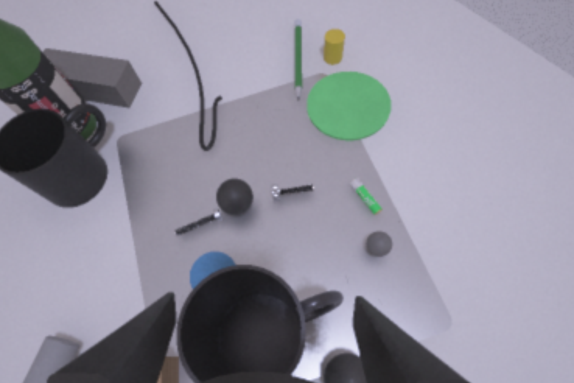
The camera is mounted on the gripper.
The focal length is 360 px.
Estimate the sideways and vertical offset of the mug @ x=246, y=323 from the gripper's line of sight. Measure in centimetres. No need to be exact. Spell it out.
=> left: two centimetres; down: twelve centimetres
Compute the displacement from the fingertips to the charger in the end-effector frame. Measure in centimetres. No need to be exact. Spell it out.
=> left: twenty centimetres; down: fourteen centimetres; forward: twelve centimetres
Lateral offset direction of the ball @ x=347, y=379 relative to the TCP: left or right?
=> right
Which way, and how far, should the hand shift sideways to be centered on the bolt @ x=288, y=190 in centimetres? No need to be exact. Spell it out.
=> right: two centimetres
